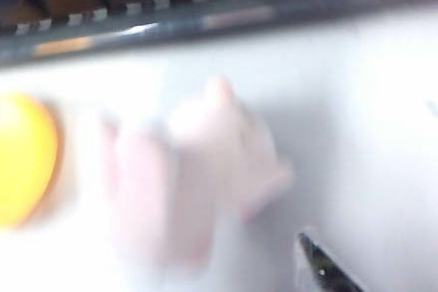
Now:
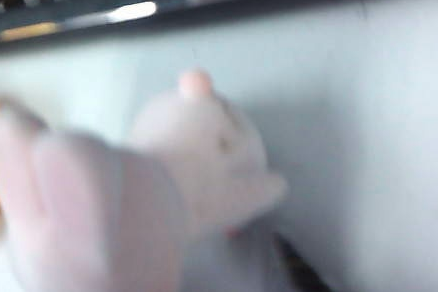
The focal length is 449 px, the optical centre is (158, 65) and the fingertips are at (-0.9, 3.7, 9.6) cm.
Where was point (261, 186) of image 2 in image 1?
[274, 173]
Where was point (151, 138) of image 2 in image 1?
[185, 132]
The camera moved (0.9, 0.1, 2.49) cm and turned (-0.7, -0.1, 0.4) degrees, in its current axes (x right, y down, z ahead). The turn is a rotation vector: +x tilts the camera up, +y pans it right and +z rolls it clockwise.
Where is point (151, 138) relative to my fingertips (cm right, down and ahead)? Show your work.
Match in image 1: (185, 132)
Lens distortion: small
Corrected for the turn = (185, 132) rotated by (0.7, 0.1, -0.4) degrees = (186, 126)
Parallax in x = 186 - 151 = 35 px
Pixels from centre = 186 - 158 = 28 px
Depth = (focal length * move right - pixels from centre * move ahead) / parallax = (449 * 0.9 - 28 * 2.49) / 35 = (404.1 - 69.72) / 35 = 334.38 / 35 = 9.6 cm
Right of the camera = (x - centre x) * depth / focal length = (151 - 158) * 9.6 / 449 = -0.1 cm
Down from the camera = (y - centre y) * depth / focal length = (138 - 65) * 9.6 / 449 = 1.6 cm
Offset = (right, down, depth) - fingertips = (-0.1, 1.6, 9.6) - (-0.9, 3.7, 9.6) = (0.8, -2.1, 0.0) cm
Between the fingers? no
